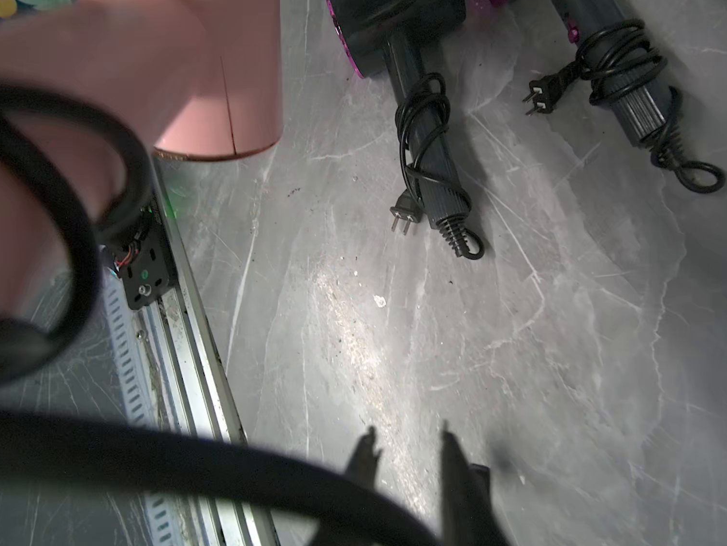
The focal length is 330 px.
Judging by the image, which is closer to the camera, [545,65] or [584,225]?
[584,225]

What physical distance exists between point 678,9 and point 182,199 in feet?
1.751

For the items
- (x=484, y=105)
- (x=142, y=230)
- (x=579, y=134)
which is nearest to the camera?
(x=579, y=134)

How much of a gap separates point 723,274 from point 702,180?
0.067 meters

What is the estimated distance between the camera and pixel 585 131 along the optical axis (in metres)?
0.254

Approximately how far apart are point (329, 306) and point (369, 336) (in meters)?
0.051

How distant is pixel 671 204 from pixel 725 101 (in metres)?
0.084

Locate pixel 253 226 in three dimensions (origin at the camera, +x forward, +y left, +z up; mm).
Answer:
(383, 122, 50)

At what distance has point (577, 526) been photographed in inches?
8.91

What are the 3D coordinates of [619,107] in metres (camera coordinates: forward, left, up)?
(0.221, -0.191, 0.115)

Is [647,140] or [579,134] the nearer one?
[647,140]

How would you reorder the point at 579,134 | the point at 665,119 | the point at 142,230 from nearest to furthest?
the point at 665,119 → the point at 579,134 → the point at 142,230

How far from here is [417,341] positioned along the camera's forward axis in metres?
0.291

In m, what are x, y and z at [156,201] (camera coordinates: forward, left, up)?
(0.449, 0.263, 0.086)

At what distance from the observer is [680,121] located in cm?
22.6

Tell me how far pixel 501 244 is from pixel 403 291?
9.6 cm

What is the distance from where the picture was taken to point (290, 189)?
369 millimetres

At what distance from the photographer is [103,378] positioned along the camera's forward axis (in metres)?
0.444

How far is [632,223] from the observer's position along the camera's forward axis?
9.16 inches

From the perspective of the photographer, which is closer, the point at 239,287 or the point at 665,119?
the point at 665,119

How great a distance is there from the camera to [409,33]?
0.909 ft

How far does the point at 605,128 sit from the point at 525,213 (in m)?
0.090

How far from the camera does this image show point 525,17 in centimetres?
28.5
